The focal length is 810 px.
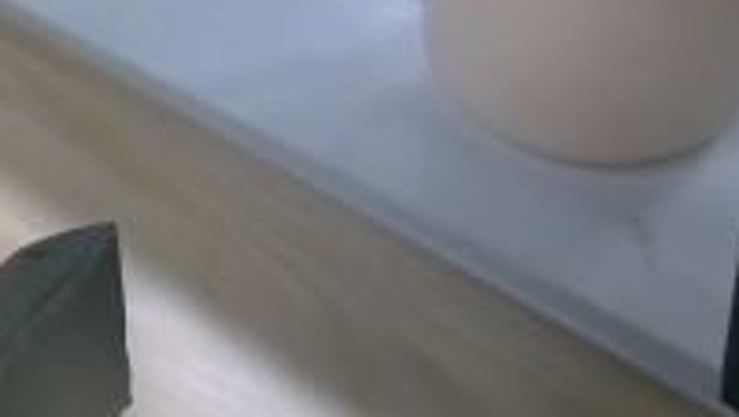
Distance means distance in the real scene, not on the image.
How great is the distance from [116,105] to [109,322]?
0.16 meters

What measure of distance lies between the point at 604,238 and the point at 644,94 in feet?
0.11

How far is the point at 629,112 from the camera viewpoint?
0.17 meters

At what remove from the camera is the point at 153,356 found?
0.19 meters

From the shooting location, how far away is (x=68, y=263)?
0.09 metres

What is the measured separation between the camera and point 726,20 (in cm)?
15.7

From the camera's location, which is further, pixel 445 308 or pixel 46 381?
pixel 445 308

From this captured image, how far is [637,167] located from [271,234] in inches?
3.59

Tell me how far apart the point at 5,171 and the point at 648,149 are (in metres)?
0.17

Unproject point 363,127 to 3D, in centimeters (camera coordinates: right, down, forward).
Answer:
(-0.2, -2.0, 20.3)

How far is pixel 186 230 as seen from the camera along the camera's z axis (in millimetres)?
209

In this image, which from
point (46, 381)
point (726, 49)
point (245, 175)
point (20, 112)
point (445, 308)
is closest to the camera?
point (46, 381)

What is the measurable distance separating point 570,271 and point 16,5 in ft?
0.60

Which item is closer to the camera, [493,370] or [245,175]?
[493,370]

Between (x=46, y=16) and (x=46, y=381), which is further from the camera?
(x=46, y=16)

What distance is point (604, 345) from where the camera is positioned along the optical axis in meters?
0.18

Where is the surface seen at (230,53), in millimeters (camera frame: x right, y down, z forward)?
(-39, -43, 223)

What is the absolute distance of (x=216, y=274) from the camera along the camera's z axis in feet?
0.66

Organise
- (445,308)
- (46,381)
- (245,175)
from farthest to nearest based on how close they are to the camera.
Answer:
(245,175)
(445,308)
(46,381)

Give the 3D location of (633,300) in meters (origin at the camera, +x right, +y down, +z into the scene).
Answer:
(0.055, 0.019, 0.169)

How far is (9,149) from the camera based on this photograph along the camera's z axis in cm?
23.0

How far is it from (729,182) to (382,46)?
0.311ft

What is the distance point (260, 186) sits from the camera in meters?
0.21
